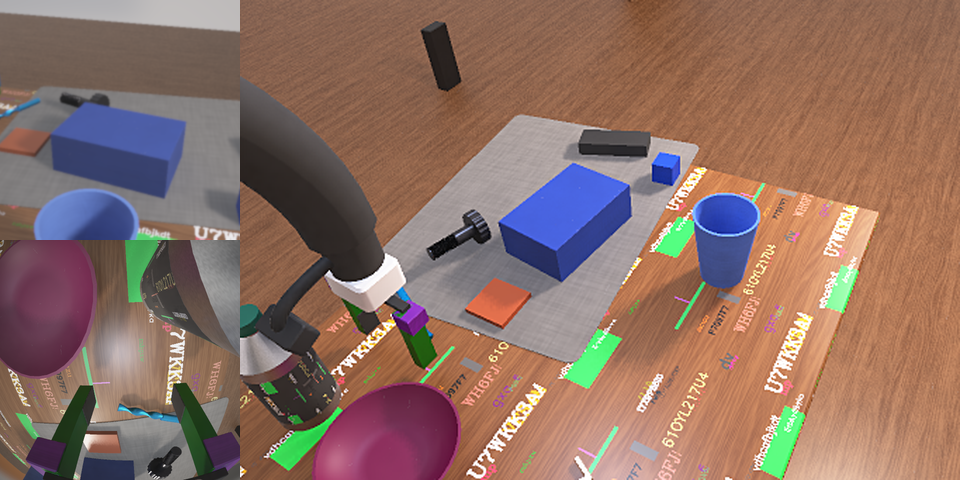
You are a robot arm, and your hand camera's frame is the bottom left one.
Q1. Is the distance from the camera to the bowl at pixel 40,305 smaller than the distance from the camera to the spot at pixel 47,425? (yes/no)
A1. yes

Q2. For this image, determine the depth of the bottle at pixel 226,294. [inches] Leave out the unit.
A2. 0.7

Q3. Tell me how far into the scene the tile at pixel 102,442 sits, measured from the camera. [inches] Leave out the unit.
A3. 7.3

Q4. Tell me if the bolt at pixel 160,467 is beyond 17 inches from the camera. (yes/no)
A4. no

Q5. The spot at pixel 217,389 — depth? [inches] Leave out the unit.
A5. 6.0

Q6. Order the spot at pixel 34,402 and the spot at pixel 103,293 by distance to the camera: which is closest?
A6. spot at pixel 103,293

